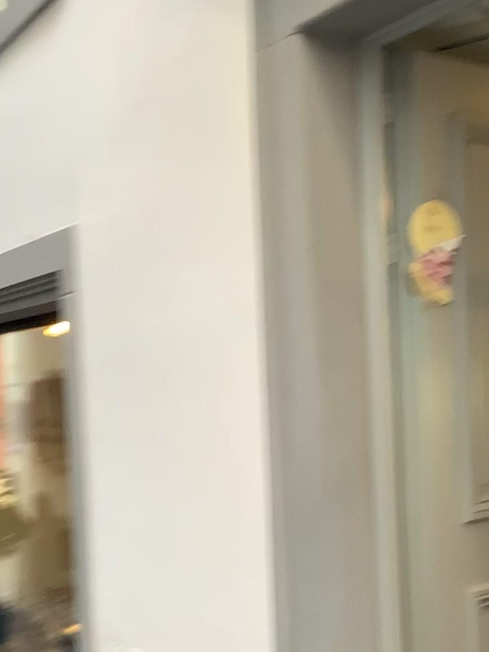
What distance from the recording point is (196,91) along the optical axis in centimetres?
295

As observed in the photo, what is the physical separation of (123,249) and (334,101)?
3.33 ft

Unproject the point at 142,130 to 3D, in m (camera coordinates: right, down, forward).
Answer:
(-0.31, -0.58, 3.22)

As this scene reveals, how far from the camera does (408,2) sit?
2387mm

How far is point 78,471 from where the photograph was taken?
3.67 m

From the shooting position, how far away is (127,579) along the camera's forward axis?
11.2 feet

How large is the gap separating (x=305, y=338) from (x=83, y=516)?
4.83 ft

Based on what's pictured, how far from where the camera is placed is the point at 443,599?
2.69 meters

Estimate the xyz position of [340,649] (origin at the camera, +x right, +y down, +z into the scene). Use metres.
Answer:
(0.24, 0.80, 2.55)

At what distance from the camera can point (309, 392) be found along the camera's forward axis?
8.37 feet

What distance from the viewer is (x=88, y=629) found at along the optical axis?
3.70 meters

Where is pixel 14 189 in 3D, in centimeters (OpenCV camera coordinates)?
(-92, -54, 424)

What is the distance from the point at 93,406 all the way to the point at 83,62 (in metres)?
1.15

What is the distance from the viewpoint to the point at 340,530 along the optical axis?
256 cm

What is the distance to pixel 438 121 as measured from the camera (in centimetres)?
279
